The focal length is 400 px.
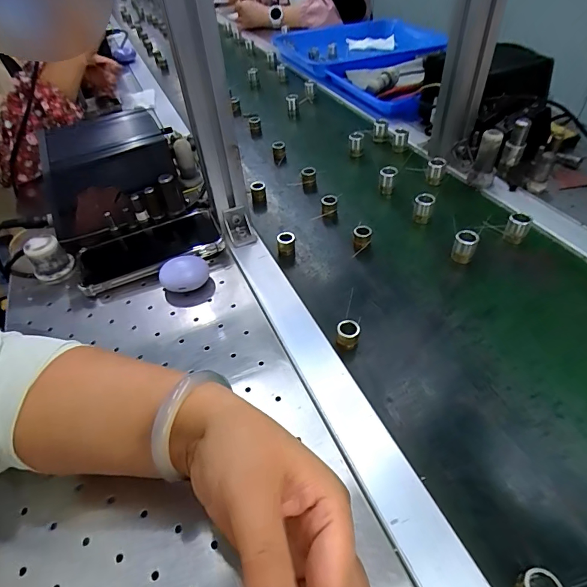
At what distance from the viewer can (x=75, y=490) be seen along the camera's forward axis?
0.970 ft

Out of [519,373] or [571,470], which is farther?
[519,373]

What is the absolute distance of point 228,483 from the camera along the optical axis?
191 millimetres

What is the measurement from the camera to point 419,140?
0.62m

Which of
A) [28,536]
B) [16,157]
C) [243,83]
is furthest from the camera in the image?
[243,83]

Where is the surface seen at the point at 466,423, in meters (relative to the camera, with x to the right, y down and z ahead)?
(0.138, 0.104, 0.320)

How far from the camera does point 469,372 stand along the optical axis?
1.154ft

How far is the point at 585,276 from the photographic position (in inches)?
16.60

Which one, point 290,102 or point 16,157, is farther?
point 290,102

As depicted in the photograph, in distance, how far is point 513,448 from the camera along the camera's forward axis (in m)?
0.30

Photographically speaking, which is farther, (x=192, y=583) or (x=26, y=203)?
(x=26, y=203)

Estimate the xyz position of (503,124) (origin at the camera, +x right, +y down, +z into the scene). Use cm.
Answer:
(28.5, -22.9, 54.2)

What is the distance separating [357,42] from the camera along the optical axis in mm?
918

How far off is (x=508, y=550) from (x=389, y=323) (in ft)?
0.65

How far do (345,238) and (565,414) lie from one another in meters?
0.28

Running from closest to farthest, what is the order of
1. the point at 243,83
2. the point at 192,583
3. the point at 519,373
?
the point at 192,583, the point at 519,373, the point at 243,83

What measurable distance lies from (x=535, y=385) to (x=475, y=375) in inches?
1.86

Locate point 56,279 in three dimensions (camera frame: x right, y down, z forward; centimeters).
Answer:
(-27.9, -1.7, 47.0)

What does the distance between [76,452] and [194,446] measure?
0.279ft

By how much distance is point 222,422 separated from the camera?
0.23 metres

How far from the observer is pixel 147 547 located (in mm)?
268

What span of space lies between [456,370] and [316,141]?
0.47m

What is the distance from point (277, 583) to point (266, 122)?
704mm
